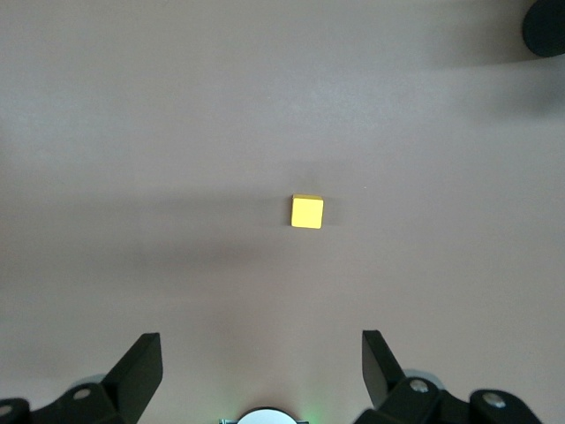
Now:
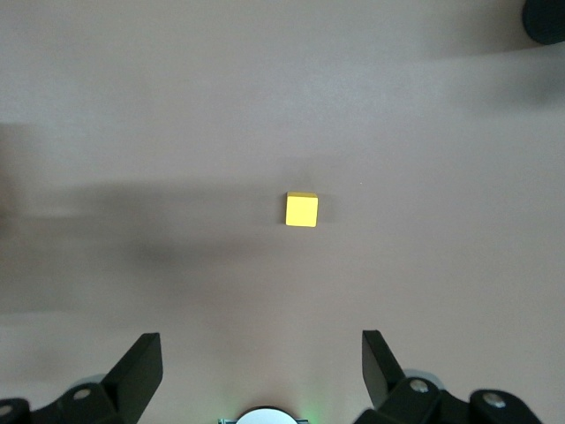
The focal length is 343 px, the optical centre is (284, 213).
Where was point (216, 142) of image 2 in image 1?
[225, 144]
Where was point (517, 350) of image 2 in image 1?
[516, 355]
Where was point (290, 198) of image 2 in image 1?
[295, 200]
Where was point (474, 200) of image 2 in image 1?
[475, 206]
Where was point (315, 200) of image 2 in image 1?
[321, 202]
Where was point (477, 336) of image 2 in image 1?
[476, 341]
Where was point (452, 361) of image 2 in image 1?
[451, 365]
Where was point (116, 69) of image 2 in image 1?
[130, 71]
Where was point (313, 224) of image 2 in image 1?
[319, 226]
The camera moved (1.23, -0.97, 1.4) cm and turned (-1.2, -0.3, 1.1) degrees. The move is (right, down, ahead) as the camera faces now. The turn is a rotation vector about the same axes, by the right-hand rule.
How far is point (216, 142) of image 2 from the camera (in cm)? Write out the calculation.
In image 1: (225, 144)
Lens distortion: small
With the camera's turn undone = (225, 144) rotated by (1.2, 0.3, -1.1) degrees = (225, 138)
Parallax in x = 225 - 216 = 9 px, too small to triangulate
Depth by eye ≈ 58.0 cm
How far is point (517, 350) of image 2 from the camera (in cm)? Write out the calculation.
In image 1: (516, 355)
Lens distortion: small
With the camera's turn undone = (516, 355) rotated by (1.2, 0.3, -1.1) degrees = (519, 343)
Parallax in y = 343 - 350 = -7 px, too small to triangulate
Depth by eye ≈ 66.8 cm
